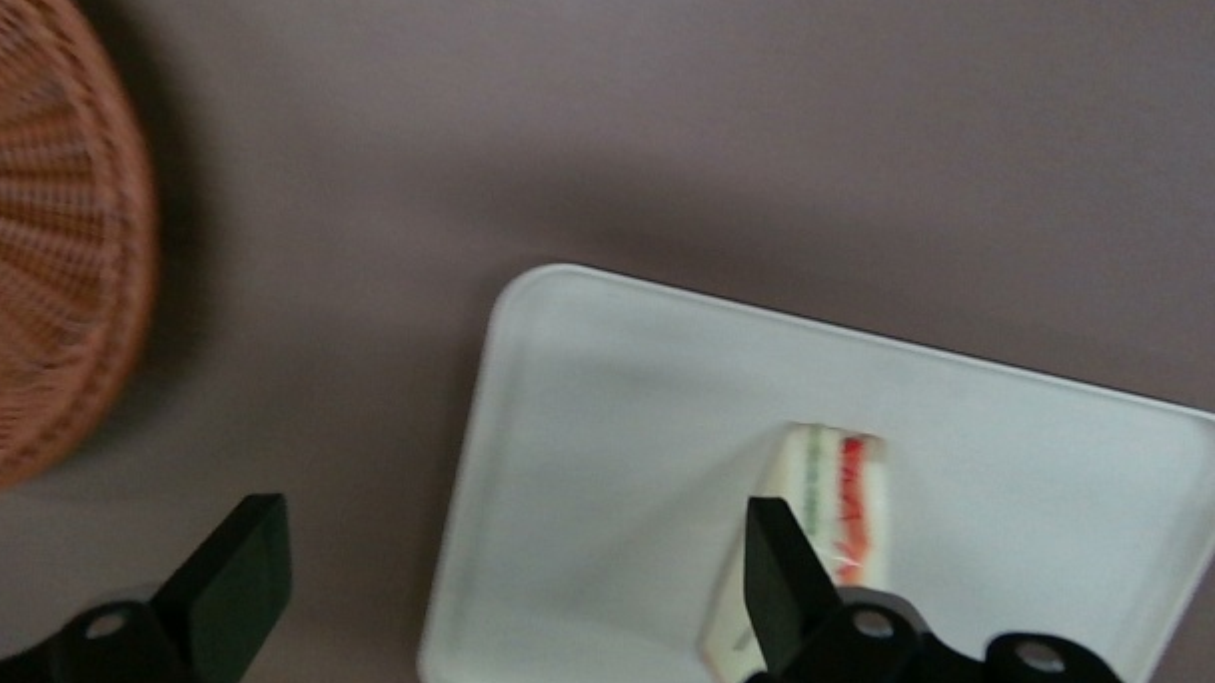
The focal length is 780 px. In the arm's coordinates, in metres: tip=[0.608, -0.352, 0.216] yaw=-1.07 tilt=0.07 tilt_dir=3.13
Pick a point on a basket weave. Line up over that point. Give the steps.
Basket weave: at (44, 192)
Spot straight below the gripper: (566, 270)
Error right in the picture ≈ -0.238 m
Error up in the picture ≈ 0.042 m
Picture right, in the arm's axes = (cos(yaw), sin(yaw)) = (cos(-1.07), sin(-1.07)) = (0.480, -0.877)
Picture up, in the arm's axes = (-sin(yaw), cos(yaw)) = (0.877, 0.480)
Move = error right × picture right + error up × picture up = -0.238 × (0.480, -0.877) + 0.042 × (0.877, 0.480) = (-0.077, 0.229) m
Goal = tip + move = (0.608, -0.352) + (-0.077, 0.229) = (0.531, -0.123) m
Length of the move = √((-0.077)² + 0.229²) = 0.242 m
Lined up to begin with (within 0.02 m)? 0.242 ≥ 0.02, so no
